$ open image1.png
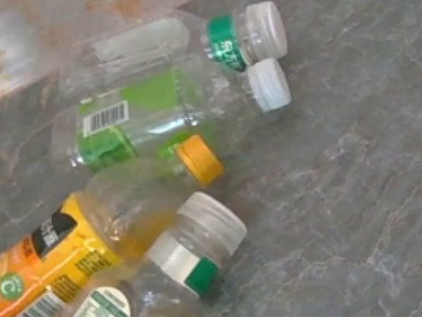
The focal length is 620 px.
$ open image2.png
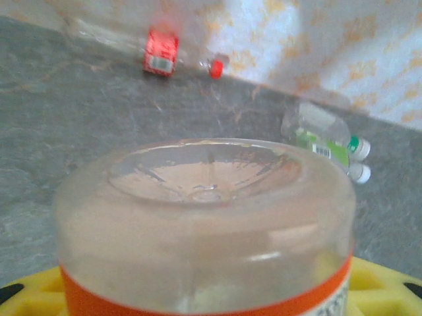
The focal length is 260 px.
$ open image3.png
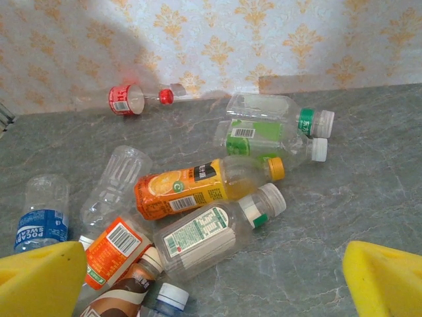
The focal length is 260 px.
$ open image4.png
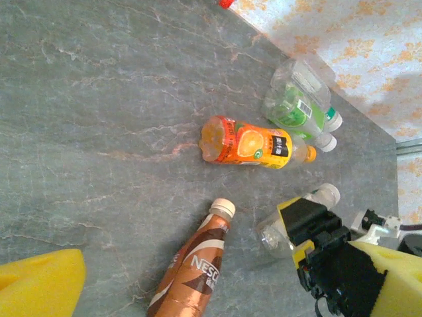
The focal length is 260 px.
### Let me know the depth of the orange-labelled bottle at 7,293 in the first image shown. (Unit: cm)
Around 36.1 centimeters.

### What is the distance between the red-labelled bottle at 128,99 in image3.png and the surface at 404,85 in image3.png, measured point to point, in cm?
Around 50.5 centimeters.

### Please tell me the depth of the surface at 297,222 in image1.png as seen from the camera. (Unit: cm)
Around 37.1 centimeters.

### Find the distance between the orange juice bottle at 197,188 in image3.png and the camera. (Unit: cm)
Around 33.8 centimeters.

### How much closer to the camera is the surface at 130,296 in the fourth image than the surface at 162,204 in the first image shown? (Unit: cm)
8.1 centimeters.

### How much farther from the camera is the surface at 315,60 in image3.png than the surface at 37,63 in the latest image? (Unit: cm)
16.5 centimeters.

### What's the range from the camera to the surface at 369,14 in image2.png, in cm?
Around 37.1 centimeters.

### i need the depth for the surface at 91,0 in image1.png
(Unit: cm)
Around 52.9 centimeters.

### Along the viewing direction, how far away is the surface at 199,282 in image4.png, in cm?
Around 27.0 centimeters.

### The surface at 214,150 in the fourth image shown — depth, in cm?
Around 34.3 centimeters.

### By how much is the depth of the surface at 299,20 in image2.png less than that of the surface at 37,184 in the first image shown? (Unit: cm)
10.5 centimeters.

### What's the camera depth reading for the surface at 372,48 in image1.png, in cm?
Around 42.2 centimeters.

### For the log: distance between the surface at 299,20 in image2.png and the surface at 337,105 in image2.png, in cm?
Around 24.0 centimeters.

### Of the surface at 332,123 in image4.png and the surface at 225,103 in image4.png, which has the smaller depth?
The surface at 225,103 in image4.png.

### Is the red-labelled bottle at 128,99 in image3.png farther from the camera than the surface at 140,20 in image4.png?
Yes.

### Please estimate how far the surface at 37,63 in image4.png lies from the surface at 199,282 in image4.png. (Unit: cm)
Around 28.8 centimeters.

